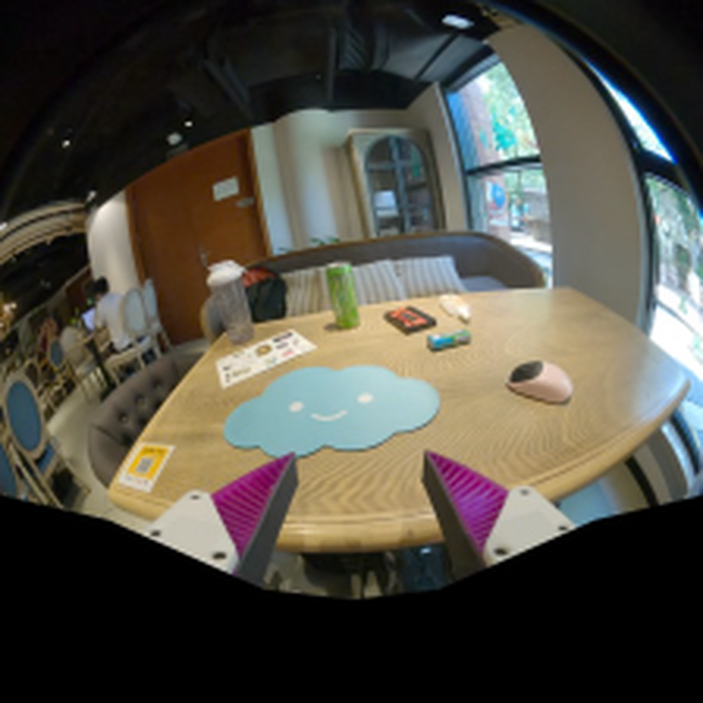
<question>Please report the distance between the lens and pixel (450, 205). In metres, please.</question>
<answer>It's roughly 2.28 metres from the lens.</answer>
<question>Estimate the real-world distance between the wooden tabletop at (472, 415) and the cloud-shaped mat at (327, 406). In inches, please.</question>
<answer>Best guess: 8 inches.</answer>
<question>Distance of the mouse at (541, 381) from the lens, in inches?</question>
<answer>About 12 inches.</answer>
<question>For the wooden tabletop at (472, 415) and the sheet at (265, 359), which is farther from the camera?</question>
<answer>I think the sheet.</answer>
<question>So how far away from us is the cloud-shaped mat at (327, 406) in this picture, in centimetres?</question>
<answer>It's about 39 centimetres away.</answer>
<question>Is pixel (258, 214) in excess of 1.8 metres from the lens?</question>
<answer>yes</answer>
